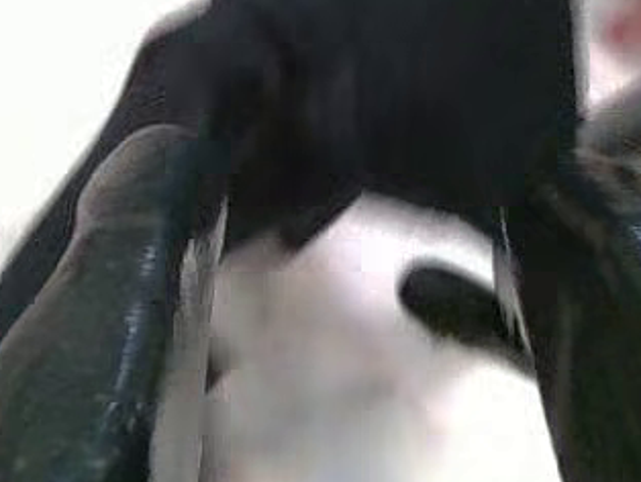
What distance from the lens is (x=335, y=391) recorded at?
82.9cm

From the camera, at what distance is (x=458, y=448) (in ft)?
2.693

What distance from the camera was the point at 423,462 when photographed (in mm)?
815

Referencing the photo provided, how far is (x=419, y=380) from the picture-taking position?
83.9 centimetres

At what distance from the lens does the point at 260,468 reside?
796mm

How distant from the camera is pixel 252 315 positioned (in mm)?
848

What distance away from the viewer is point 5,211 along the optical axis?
2.729 feet

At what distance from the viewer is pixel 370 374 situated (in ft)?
2.748

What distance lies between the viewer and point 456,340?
2.713 feet
